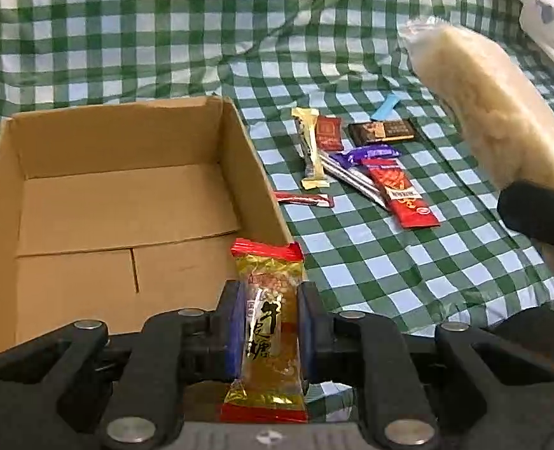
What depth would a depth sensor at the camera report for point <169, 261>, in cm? Approximately 51.3 cm.
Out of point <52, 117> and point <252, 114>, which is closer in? Point <52, 117>.
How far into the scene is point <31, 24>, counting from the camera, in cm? Approximately 66.3 cm.
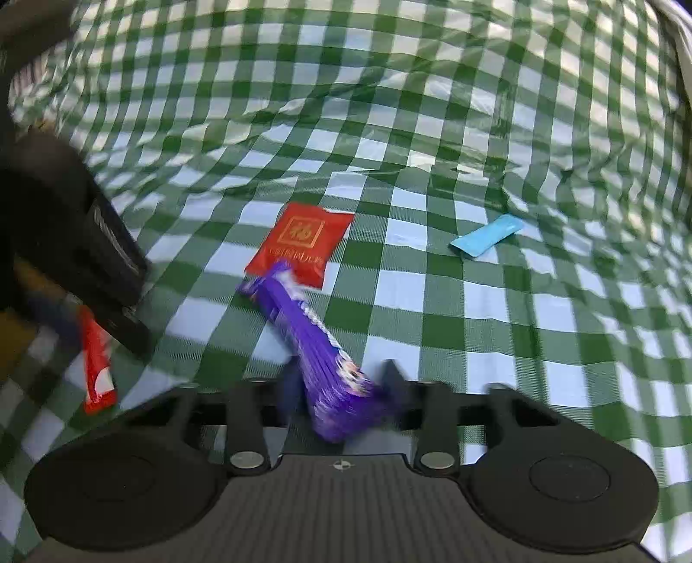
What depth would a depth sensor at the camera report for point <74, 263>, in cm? Approximately 10.5 cm.
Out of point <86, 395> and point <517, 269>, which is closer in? Point <86, 395>.
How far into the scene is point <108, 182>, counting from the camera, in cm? Approximately 31.9 cm.
